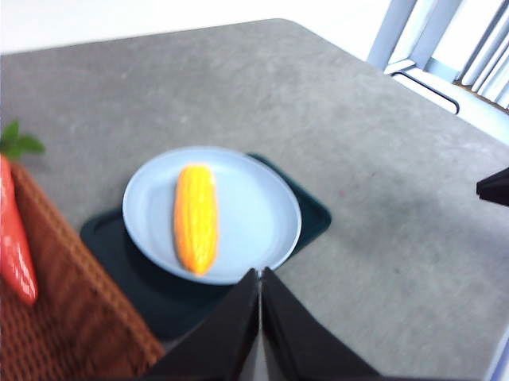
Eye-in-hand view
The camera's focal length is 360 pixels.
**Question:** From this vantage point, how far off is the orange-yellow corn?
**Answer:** ~38.0 centimeters

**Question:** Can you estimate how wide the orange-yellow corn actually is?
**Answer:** ~4.7 centimeters

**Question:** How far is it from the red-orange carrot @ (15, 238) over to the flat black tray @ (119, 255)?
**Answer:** ~9.3 centimeters

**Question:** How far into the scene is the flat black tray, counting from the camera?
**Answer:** ~37.1 centimeters

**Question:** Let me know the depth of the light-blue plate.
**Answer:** ~45.4 centimeters

